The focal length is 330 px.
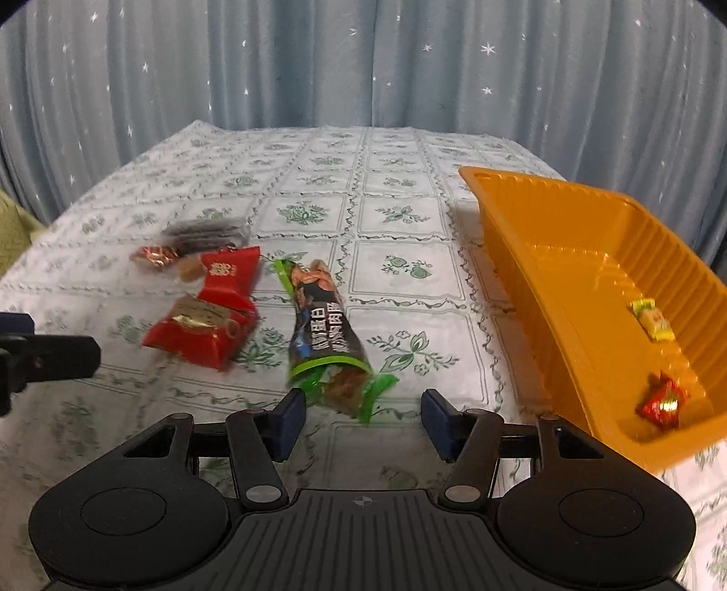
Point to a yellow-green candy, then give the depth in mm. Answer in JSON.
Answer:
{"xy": [652, 318], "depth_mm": 205}

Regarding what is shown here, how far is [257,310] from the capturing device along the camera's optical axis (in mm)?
227

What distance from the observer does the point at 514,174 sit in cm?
27.0

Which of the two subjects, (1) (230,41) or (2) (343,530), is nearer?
(2) (343,530)

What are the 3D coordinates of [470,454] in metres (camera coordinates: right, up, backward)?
(0.025, -0.032, -0.071)

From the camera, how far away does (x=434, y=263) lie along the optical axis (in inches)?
10.57

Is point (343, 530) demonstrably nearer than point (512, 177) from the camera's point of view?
Yes

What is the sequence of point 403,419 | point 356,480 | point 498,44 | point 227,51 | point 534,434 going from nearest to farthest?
point 534,434
point 356,480
point 403,419
point 498,44
point 227,51

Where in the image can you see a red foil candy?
(664, 403)

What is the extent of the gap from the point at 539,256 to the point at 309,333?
0.734 ft

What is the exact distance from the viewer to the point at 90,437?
0.144 m

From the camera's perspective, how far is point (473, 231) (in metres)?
0.311

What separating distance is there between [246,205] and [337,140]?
285mm

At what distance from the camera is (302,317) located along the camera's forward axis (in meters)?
0.198

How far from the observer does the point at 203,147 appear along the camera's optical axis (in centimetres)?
56.1

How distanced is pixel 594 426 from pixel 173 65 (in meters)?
0.968

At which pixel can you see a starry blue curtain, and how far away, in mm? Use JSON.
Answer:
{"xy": [364, 64], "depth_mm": 582}

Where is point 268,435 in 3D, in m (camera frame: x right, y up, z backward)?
(-0.027, -0.035, -0.092)

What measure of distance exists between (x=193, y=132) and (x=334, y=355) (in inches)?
28.22

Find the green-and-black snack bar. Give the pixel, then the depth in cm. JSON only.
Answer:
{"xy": [321, 330], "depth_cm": 19.2}

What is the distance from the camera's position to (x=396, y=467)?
14.8cm

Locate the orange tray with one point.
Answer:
(514, 218)
